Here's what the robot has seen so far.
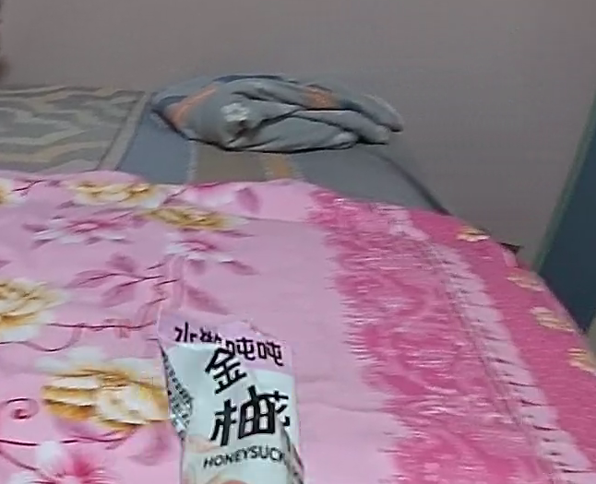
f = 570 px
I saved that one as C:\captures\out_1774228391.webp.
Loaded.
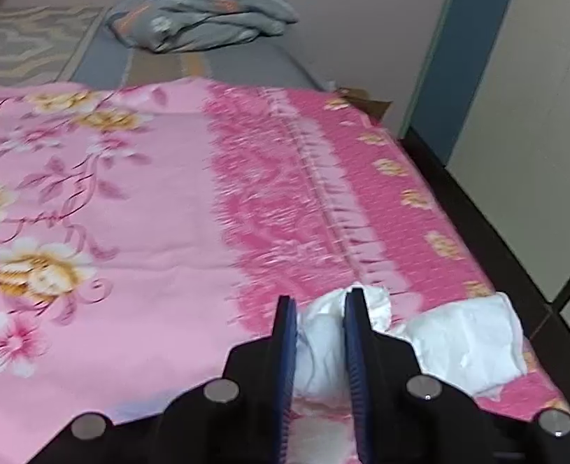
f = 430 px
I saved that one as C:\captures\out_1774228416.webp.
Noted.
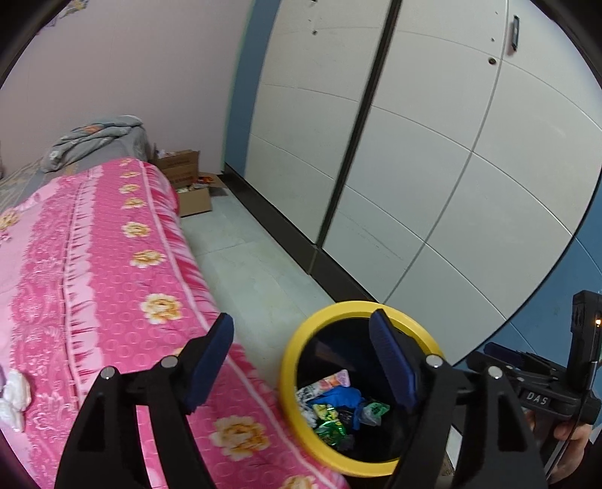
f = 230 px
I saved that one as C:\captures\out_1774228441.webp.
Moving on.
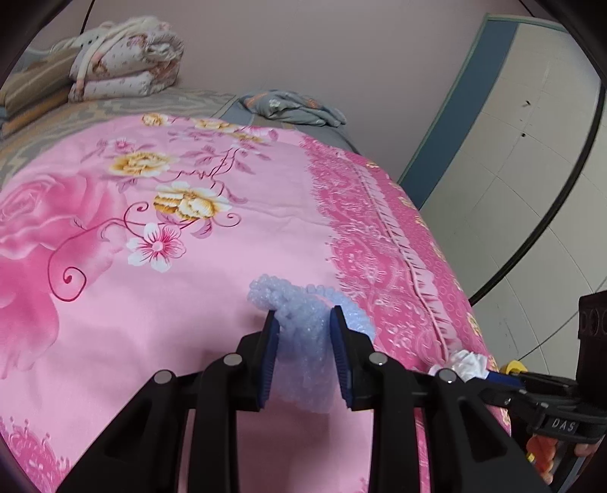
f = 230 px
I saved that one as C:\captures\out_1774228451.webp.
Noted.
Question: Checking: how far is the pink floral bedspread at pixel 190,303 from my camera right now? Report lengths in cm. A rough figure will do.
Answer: 18 centimetres

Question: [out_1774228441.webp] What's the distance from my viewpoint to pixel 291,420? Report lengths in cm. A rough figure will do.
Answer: 20 centimetres

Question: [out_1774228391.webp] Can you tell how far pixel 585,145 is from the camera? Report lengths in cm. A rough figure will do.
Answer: 168 centimetres

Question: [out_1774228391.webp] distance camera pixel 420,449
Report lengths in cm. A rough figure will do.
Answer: 35 centimetres

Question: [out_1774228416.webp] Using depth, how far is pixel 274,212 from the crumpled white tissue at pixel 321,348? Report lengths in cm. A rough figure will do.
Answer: 37 centimetres

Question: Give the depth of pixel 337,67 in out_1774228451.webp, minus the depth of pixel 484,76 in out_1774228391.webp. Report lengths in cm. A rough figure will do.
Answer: -52 centimetres

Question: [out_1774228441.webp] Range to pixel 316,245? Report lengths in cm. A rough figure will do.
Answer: 105 centimetres

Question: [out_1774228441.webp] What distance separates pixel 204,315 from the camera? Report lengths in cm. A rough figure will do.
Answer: 27 centimetres

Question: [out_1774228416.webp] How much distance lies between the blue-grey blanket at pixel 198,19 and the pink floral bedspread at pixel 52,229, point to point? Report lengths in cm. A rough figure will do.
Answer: 83 centimetres

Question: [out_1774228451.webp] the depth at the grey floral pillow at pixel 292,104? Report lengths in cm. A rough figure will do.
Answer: 87 centimetres

